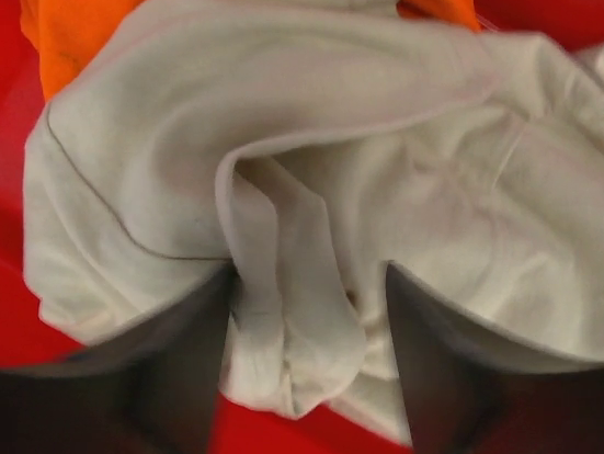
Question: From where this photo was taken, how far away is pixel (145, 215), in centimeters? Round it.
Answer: 15 centimeters

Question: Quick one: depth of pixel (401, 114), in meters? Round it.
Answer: 0.16 meters

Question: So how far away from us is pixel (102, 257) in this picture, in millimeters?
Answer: 158 millimeters

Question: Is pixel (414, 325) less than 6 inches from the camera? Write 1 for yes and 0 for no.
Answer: 1

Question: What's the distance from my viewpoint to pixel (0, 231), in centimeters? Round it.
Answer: 24 centimeters

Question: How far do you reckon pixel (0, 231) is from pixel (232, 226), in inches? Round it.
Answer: 7 inches

